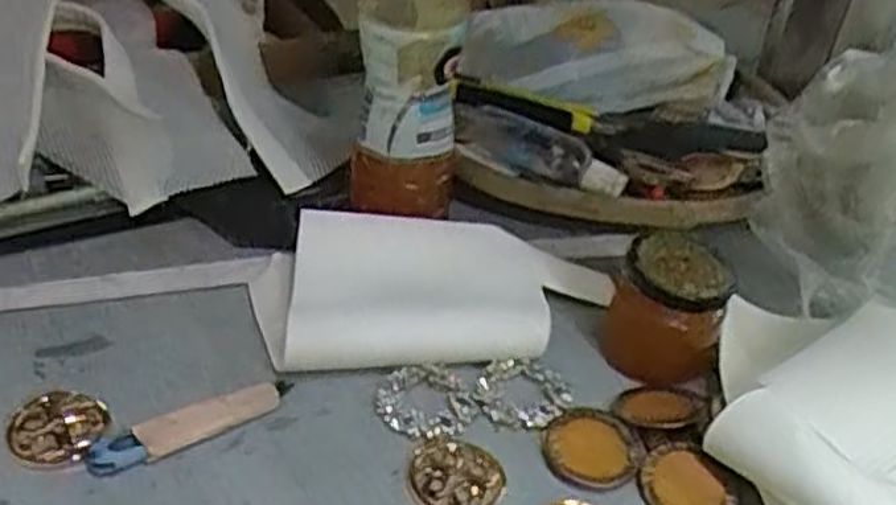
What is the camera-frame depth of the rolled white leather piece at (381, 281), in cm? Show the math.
Opposite edges: (248, 292), (541, 277)
Physical span across the view ≈ 17.0 cm
Span in the image = √((541 − 248)² + (292 − 277)²) = 293 px
Focal length ≈ 910 px
Distance = focal length × physical span ÷ span in the image = 910 × 17.0 ÷ 293 = 52.8 cm
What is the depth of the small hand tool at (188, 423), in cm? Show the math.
Opposite edges: (85, 467), (290, 384)
Physical span across the view ≈ 10.7 cm
Span in the image = √((290 − 85)² + (467 − 384)²) = 221 px
Distance = focal length × physical span ÷ span in the image = 910 × 10.7 ÷ 221 = 44.1 cm
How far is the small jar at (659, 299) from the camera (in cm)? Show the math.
Opposite edges: (691, 235), (646, 384)
Physical span across the view ≈ 8.4 cm
Span in the image = √((691 − 646)² + (384 − 235)²) = 156 px
Distance = focal length × physical span ÷ span in the image = 910 × 8.4 ÷ 156 = 49.0 cm
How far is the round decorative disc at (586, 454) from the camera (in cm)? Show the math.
Opposite edges: (541, 449), (643, 449)
Physical span across the view ≈ 5.1 cm
Span in the image = 643 − 541 = 102 px
Distance = focal length × physical span ÷ span in the image = 910 × 5.1 ÷ 102 = 45.5 cm
